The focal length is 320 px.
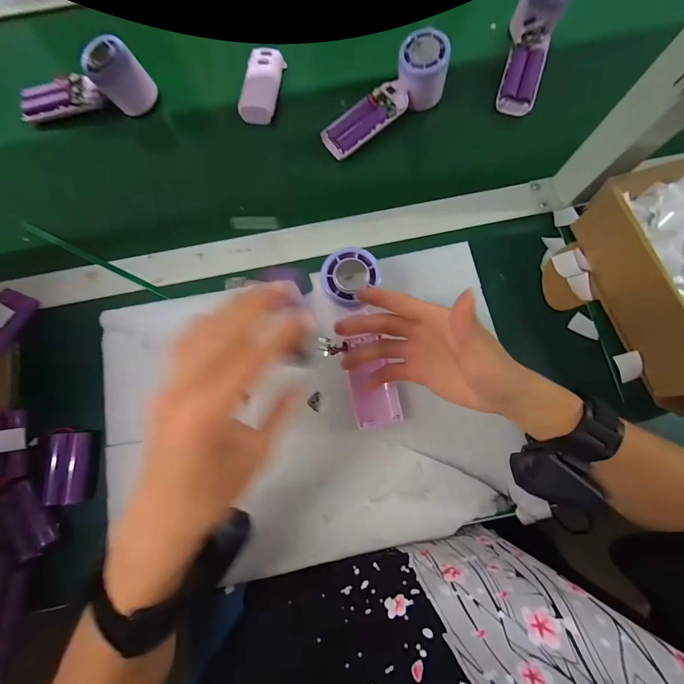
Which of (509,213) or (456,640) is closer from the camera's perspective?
(456,640)

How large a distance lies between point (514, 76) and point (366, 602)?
570 millimetres

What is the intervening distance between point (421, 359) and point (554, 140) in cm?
39.2

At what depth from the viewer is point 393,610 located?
0.215 meters

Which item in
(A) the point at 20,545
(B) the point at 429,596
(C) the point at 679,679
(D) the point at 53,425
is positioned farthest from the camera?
(D) the point at 53,425

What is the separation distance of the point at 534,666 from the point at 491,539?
10.6cm

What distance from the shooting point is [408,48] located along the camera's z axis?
36.1 cm

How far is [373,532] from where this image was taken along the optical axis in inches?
11.70

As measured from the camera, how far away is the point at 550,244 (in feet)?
1.178

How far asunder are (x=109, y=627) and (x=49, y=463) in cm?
21.2

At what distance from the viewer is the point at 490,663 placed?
0.171 meters

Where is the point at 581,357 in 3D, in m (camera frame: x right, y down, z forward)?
(0.248, 0.016, 0.334)

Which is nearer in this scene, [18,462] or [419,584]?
[419,584]

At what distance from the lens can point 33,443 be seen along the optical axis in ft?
1.064

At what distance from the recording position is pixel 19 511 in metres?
0.301

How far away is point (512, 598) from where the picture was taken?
0.199 metres

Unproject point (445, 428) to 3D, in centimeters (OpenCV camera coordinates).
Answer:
(10.4, 8.7, 32.3)

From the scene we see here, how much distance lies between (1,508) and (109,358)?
158mm

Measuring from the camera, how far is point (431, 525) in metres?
0.294

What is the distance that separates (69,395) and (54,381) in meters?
0.021

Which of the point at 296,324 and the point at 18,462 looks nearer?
the point at 296,324

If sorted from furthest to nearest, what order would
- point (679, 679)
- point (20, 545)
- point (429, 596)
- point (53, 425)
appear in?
1. point (53, 425)
2. point (20, 545)
3. point (429, 596)
4. point (679, 679)

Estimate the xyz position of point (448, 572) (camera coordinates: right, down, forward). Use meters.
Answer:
(0.075, 0.163, 0.227)
